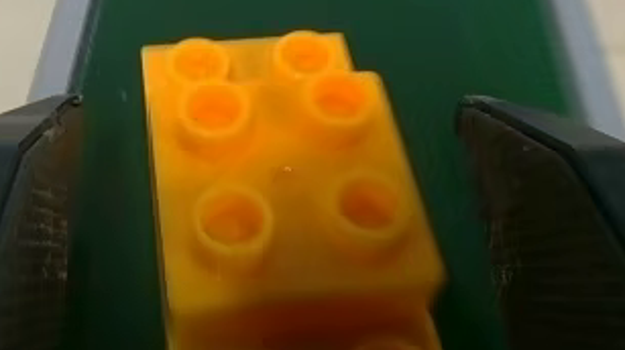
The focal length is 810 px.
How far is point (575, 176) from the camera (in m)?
0.075
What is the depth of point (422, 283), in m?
0.084
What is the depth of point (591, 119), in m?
0.126
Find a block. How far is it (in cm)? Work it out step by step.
Position in the image: (300, 257)
Endpoints: (163, 282), (436, 249)
Size in the image = √((436 − 163)² + (282 − 249)²) = 275 px
Actual size ≈ 2.9 cm
Distance = focal length × actual size ÷ size in the image = 810 × 2.9 ÷ 275 = 8.5 cm
